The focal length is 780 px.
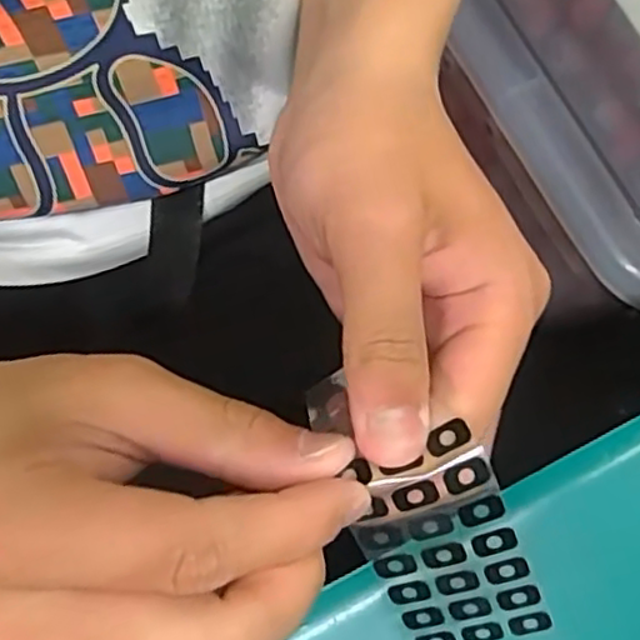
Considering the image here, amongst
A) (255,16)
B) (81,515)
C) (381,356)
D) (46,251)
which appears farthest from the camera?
(46,251)

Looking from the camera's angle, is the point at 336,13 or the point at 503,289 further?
the point at 336,13

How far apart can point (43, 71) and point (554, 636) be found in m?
0.28

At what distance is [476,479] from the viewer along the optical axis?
18.9 centimetres

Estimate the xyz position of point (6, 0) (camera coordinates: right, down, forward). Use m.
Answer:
(-0.110, -0.112, 0.278)

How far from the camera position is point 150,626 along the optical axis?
6.26 inches

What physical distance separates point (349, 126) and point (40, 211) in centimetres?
19.7

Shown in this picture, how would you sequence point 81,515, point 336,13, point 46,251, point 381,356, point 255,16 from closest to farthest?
point 81,515 → point 381,356 → point 336,13 → point 255,16 → point 46,251

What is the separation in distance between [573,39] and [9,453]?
55.8 cm

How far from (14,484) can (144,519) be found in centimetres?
2.8

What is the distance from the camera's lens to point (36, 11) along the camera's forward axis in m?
0.29

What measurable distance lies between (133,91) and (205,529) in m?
0.21

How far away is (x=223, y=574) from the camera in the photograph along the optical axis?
0.534 feet

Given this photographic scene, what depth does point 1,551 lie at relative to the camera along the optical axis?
0.15m

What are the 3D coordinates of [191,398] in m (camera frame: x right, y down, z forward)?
(-0.032, 0.019, 0.194)

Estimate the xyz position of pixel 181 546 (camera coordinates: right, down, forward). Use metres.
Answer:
(-0.028, 0.046, 0.158)

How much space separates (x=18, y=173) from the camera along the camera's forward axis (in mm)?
334

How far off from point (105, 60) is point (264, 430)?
18.7 centimetres

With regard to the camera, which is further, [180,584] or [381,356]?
[381,356]

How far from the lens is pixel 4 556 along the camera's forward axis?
154mm

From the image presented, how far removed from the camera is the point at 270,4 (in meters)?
0.29

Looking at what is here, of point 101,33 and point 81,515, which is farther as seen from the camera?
point 101,33

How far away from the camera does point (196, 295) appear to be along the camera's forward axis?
0.38 metres
